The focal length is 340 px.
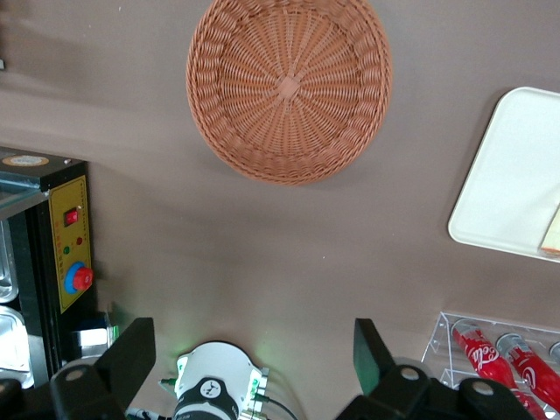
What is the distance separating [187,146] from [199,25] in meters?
0.192

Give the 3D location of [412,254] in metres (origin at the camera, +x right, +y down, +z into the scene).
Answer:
(0.241, 0.073, 0.626)

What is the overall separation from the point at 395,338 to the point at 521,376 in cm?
22.0

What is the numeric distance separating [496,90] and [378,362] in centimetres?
55.3

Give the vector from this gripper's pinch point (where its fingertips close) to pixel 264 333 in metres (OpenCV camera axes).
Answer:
(-0.025, 0.199, 0.553)

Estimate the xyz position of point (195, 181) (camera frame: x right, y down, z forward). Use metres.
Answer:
(-0.154, -0.059, 0.602)

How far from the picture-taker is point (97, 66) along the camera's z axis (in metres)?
0.540

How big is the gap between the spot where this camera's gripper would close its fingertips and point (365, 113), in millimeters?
423

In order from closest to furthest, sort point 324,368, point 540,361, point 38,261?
point 38,261 → point 540,361 → point 324,368

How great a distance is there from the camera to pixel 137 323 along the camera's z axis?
0.139m

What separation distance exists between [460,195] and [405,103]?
0.609ft

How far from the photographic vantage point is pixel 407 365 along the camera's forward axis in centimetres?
10.8

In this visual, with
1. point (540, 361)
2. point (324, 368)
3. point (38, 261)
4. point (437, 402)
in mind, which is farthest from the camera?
point (324, 368)

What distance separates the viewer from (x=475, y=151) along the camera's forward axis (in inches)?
21.69

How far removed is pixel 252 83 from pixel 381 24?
207 millimetres

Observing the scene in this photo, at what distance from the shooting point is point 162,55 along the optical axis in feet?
1.730

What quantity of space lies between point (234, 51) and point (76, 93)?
27.8 cm

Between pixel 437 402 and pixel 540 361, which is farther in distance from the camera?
pixel 540 361

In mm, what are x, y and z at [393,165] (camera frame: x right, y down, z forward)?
(186, -82, 568)

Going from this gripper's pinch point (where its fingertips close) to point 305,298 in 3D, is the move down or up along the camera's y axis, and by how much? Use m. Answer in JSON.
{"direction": "down", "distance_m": 0.115}

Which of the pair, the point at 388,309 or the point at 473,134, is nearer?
the point at 473,134

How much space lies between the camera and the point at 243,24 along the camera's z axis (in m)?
0.490

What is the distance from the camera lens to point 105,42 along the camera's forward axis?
526mm

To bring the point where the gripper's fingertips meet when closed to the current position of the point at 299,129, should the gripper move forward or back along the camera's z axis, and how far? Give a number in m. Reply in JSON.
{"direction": "forward", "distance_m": 0.378}

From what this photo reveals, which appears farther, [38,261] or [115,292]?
[115,292]

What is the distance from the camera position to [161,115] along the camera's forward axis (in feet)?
1.843

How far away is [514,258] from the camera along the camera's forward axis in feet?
2.020
